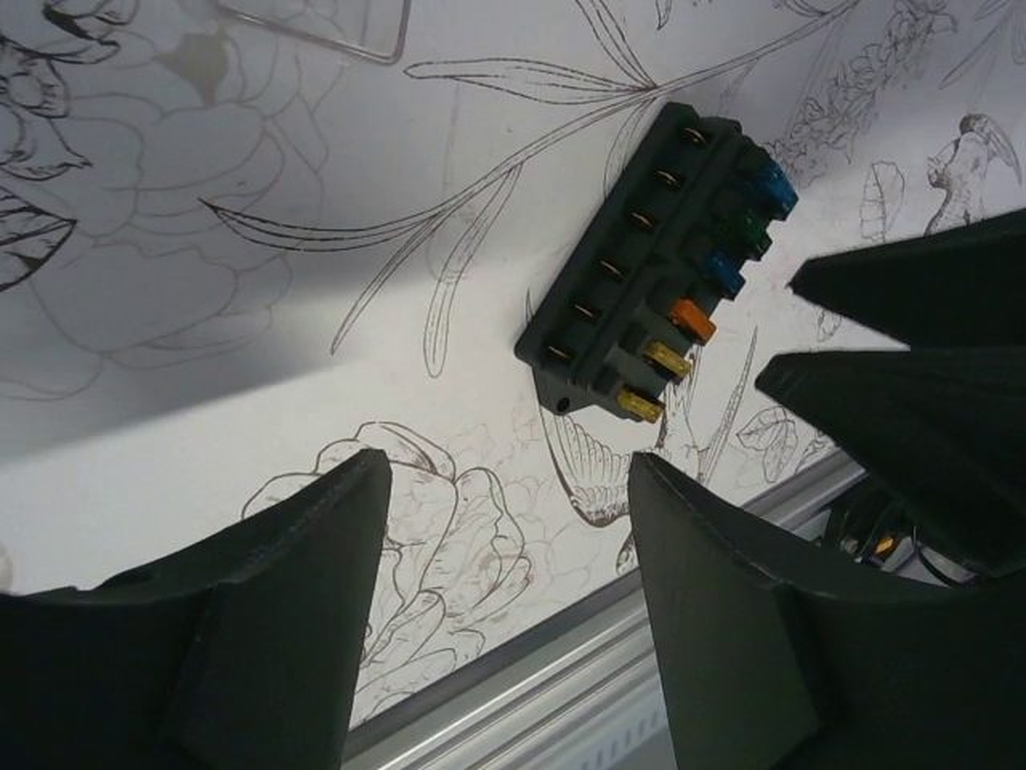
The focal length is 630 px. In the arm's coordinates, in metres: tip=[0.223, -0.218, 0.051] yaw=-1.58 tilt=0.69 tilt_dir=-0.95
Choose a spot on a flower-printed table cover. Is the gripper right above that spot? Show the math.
Flower-printed table cover: at (279, 252)
Where the gripper would land: (401, 383)
Offset right in the image ≈ -0.028 m
Offset up in the image ≈ 0.045 m
Image right, in the arm's axes = (cos(yaw), sin(yaw)) = (cos(-1.58), sin(-1.58)) = (-0.009, -1.000)
Image up, in the arm's axes = (-sin(yaw), cos(yaw)) = (1.000, -0.009)
Move = offset right × image right + offset up × image up = -0.028 × (-0.009, -1.000) + 0.045 × (1.000, -0.009) = (0.045, 0.028) m
Goal = tip + move = (0.223, -0.218) + (0.045, 0.028) = (0.268, -0.190) m
Length of the move = √(0.045² + 0.028²) = 0.053 m
Lined up (within 0.02 m)? 0.053 ≥ 0.02, so no
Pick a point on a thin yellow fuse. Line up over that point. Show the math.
Thin yellow fuse: at (650, 409)
Where the gripper would land: (401, 383)
Offset right in the image ≈ 0.066 m
Offset up in the image ≈ -0.011 m
Image right, in the arm's axes = (cos(yaw), sin(yaw)) = (cos(-1.58), sin(-1.58)) = (-0.009, -1.000)
Image up, in the arm's axes = (-sin(yaw), cos(yaw)) = (1.000, -0.009)
Move = offset right × image right + offset up × image up = 0.066 × (-0.009, -1.000) + (-0.011) × (1.000, -0.009) = (-0.012, -0.066) m
Goal = tip + move = (0.223, -0.218) + (-0.012, -0.066) = (0.211, -0.284) m
Length of the move = √((-0.012)² + (-0.066)²) = 0.067 m
Already lined up (within 0.02 m)? 0.067 ≥ 0.02, so no
